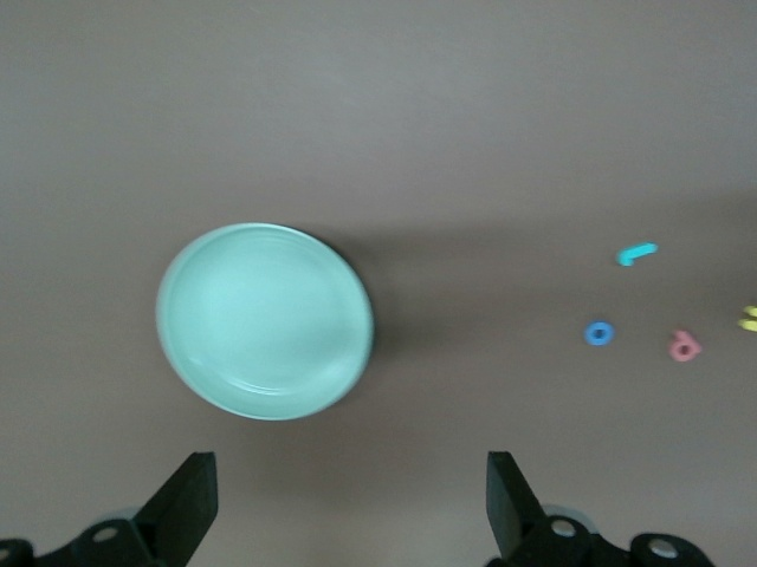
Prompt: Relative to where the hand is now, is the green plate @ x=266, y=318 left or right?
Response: left

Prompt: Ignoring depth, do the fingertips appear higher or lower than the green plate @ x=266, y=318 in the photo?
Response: lower

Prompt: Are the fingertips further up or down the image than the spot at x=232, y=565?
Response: up

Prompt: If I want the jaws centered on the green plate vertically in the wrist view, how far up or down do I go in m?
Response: 0.008 up

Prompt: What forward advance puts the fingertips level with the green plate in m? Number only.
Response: 0.287

